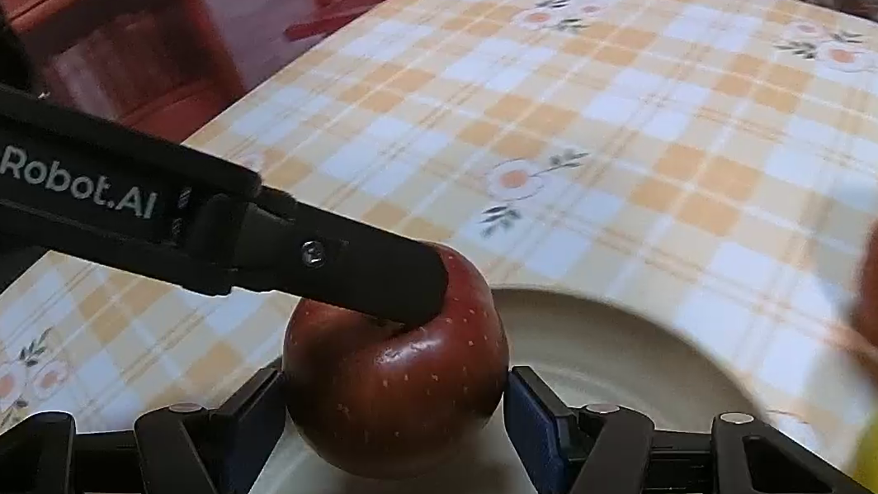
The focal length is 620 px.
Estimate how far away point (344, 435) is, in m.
0.127
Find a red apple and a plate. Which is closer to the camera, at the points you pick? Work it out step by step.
Red apple: pixel (383, 401), depth ~ 12.4 cm
Plate: pixel (594, 352), depth ~ 19.4 cm
Compare the depths: 12.4 < 19.4
Answer: red apple
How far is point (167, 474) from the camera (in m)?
0.074
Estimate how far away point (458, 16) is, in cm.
44.7
